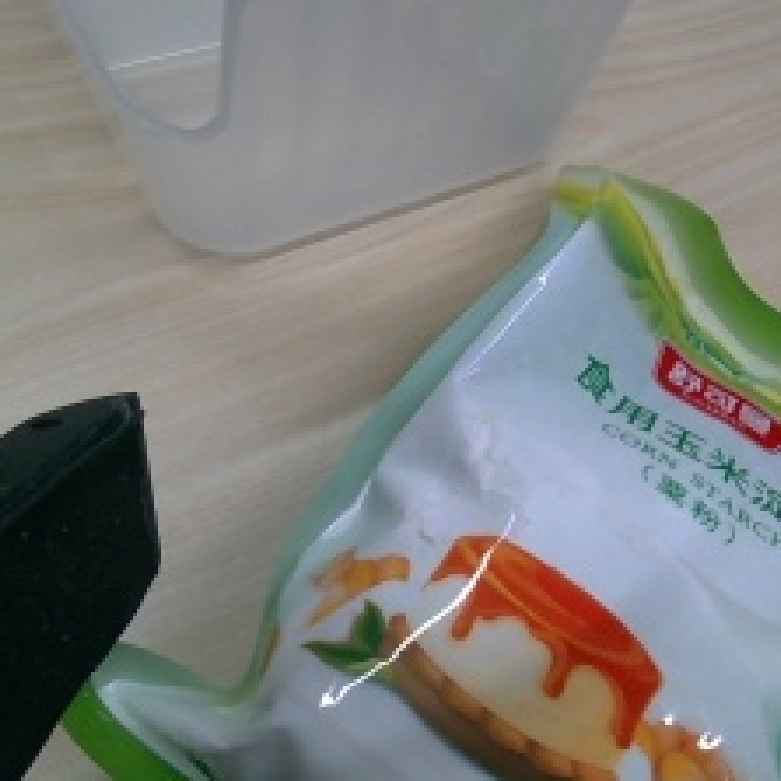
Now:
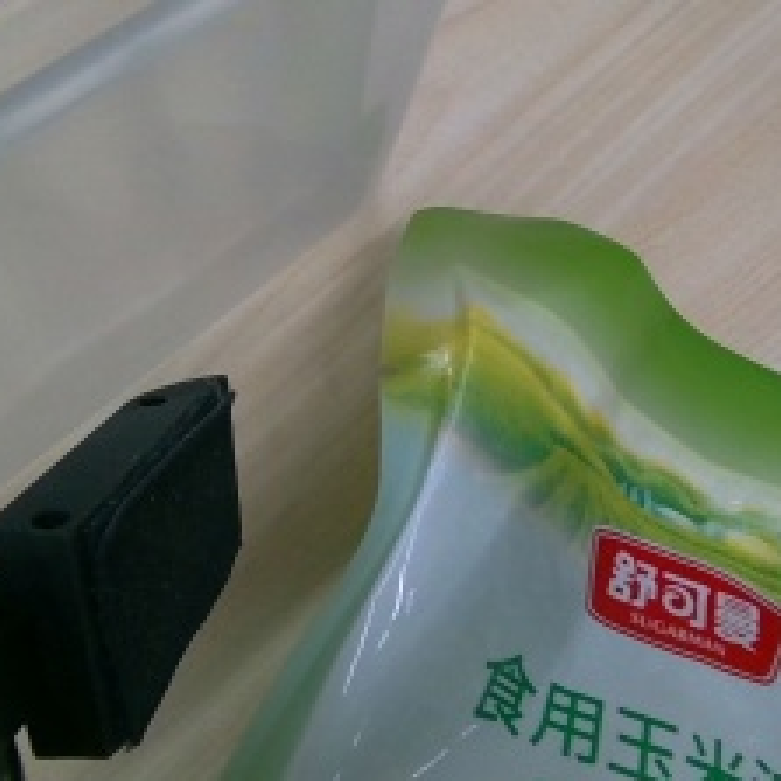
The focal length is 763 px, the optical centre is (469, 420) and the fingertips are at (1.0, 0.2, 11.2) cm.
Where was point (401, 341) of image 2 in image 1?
[565, 187]
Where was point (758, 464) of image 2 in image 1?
out of view
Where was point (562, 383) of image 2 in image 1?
[657, 248]
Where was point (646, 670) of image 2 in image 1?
[689, 415]
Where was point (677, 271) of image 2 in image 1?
[741, 256]
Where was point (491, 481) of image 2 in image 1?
[606, 264]
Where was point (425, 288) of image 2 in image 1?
[584, 172]
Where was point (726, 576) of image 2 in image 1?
[750, 400]
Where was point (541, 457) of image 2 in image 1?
[638, 275]
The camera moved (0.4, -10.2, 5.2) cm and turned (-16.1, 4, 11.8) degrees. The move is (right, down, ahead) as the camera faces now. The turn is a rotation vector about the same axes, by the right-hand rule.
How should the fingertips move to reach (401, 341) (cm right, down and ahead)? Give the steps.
Match in image 1: (565, 187)
Lens distortion: small
Corrected for the turn = (565, 187) rotated by (16.1, -4, -11.8) degrees = (441, -86)
Disparity in y = -86 - 341 = -427 px
Pixels from centre = -86 - 420 = -506 px
Depth = (focal length * move down - pixels from centre * move ahead) / disparity = (763 * (-10.2) - (-506) * 5.2) / (-427) = (-7782.6 - (-2631.2)) / (-427) = -5151.4 / (-427) = 12.1 cm
Right of the camera = (x - centre x) * depth / focal length = (401 - 469) * 12.1 / 763 = -1.1 cm
Down from the camera = (y - centre y) * depth / focal length = (341 - 420) * 12.1 / 763 = -1.3 cm
From the fingertips = (right, down, depth) - fingertips = (-1.1, -1.3, 12.1) - (1.0, 0.2, 11.2) = (-2.1, -1.5, 0.9) cm
Between the fingers? maybe
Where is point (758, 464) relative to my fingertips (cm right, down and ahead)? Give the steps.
Match in image 1: out of view, so can't triangulate
Estimated depth: about 15.6 cm
Right of the camera = (x - centre x) * depth / focal length = (758 - 469) * 15.6 / 763 = 5.9 cm
Down from the camera = (y - centre y) * depth / focal length = (464 - 420) * 15.6 / 763 = 0.9 cm
From the fingertips = (right, down, depth) - fingertips = (5.9, 0.9, 15.6) - (1.0, 0.2, 11.2) = (4.9, 0.7, 4.4) cm
Between the fingers? no
